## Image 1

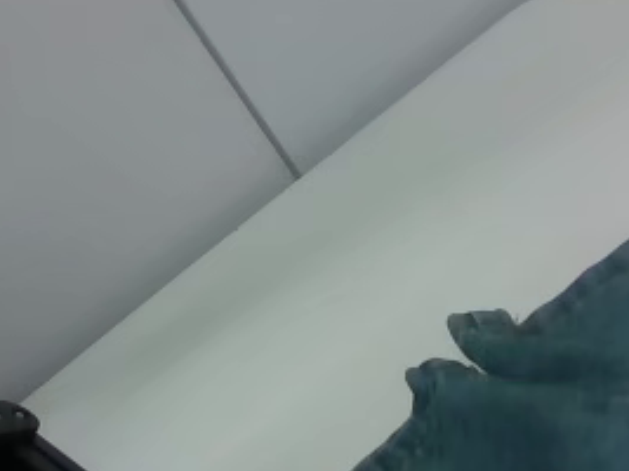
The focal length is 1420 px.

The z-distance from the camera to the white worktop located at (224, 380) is 27.6 in.
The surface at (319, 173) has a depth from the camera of 34.9 in.
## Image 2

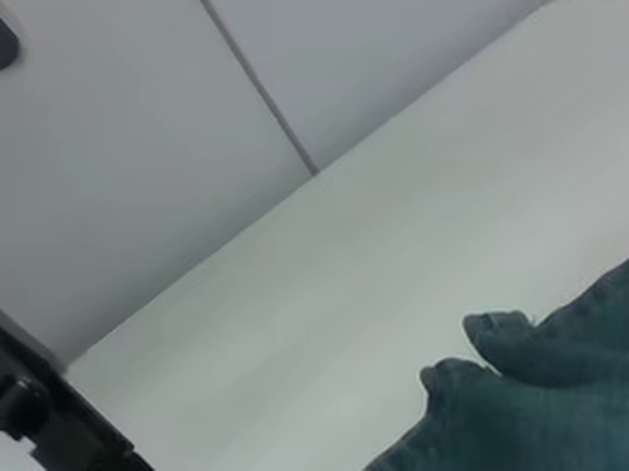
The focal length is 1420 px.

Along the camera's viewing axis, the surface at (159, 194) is 34.2 in out.
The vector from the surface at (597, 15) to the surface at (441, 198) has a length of 7.1 in.
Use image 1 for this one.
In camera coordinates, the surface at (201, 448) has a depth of 25.7 in.
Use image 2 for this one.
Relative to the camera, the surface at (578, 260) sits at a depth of 23.9 in.
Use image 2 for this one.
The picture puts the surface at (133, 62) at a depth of 33.3 in.
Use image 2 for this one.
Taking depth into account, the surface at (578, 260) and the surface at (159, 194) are 13.1 in apart.
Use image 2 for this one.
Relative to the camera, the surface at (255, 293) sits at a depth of 31.0 in.
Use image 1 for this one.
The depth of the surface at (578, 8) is 33.9 in.
